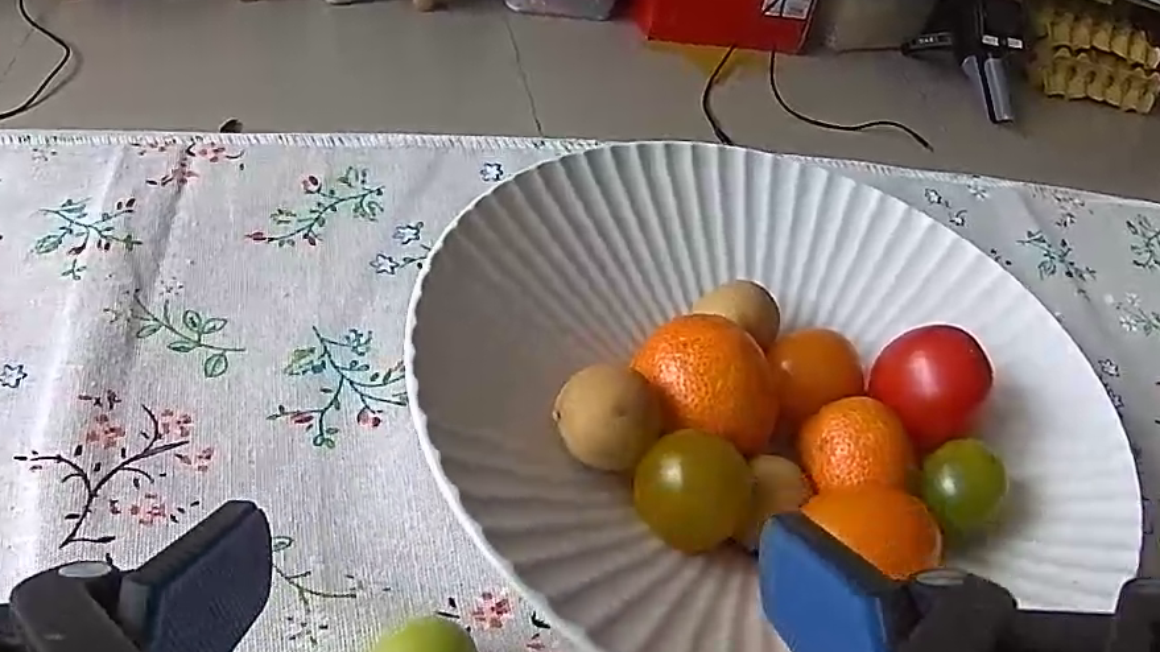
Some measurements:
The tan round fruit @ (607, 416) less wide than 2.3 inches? Yes.
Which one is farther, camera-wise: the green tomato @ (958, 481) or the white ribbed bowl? The white ribbed bowl is more distant.
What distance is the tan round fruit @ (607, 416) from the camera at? Depth: 9.0 inches.
